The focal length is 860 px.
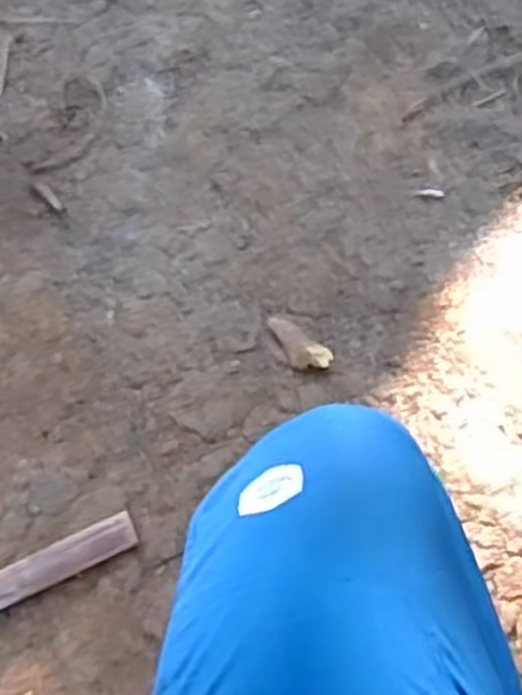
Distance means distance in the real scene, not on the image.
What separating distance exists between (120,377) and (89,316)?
84 mm

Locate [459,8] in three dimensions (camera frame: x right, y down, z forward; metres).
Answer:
(0.263, -0.450, 1.084)

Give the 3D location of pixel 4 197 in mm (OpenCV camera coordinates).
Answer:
(-306, -182, 1051)

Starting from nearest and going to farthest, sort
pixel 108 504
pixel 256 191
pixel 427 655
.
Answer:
1. pixel 427 655
2. pixel 108 504
3. pixel 256 191

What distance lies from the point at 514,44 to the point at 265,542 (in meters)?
0.79

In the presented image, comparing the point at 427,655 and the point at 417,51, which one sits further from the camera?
the point at 417,51

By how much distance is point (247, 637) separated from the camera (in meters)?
0.49

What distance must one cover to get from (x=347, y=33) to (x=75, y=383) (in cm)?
55.8

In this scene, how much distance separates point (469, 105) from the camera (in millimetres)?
1033

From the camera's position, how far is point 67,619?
864 millimetres

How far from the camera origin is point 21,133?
1.08 m

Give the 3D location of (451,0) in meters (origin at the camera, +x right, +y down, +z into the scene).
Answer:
(0.254, -0.464, 1.091)

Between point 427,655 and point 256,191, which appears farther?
point 256,191

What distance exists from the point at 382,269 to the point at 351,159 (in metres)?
0.15

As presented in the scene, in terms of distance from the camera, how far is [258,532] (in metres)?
0.54

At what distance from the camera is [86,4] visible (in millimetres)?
1127

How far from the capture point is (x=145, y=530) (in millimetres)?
875

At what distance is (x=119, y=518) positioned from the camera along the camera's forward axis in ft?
2.88

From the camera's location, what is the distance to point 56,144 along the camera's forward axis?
1073 millimetres

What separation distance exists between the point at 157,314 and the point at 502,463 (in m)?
0.40

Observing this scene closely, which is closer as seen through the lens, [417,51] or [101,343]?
[101,343]

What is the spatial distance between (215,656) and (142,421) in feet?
1.45

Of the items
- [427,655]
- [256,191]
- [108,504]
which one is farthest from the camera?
[256,191]
